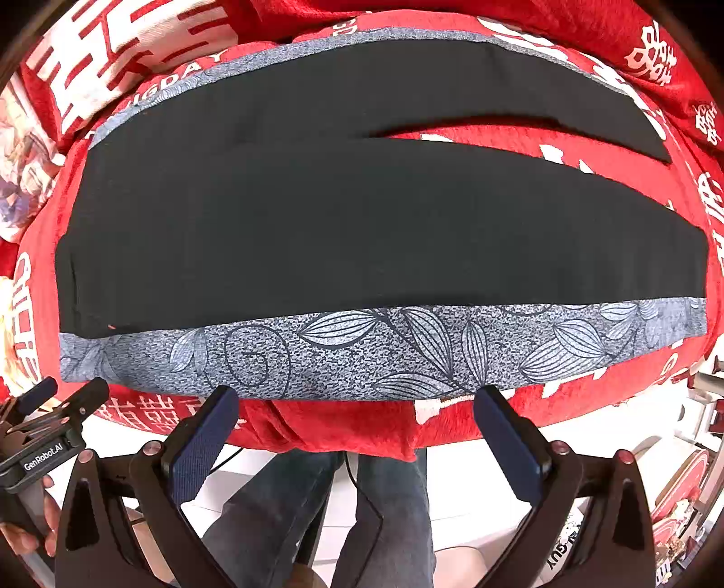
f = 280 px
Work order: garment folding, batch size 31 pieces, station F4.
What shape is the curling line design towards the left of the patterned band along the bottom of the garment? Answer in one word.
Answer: Spiral
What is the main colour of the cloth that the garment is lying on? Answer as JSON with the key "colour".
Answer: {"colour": "red"}
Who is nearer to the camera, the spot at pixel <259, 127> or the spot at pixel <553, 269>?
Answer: The spot at pixel <553, 269>.
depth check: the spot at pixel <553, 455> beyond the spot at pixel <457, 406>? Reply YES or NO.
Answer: NO.
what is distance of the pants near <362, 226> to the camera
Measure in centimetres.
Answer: 17.0 centimetres.
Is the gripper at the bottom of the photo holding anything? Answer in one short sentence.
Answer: No, its two jaws are open and nothing is held between them.
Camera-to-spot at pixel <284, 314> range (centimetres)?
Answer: 17.8 centimetres.
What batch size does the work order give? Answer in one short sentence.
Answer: The batch size is 31 pieces.
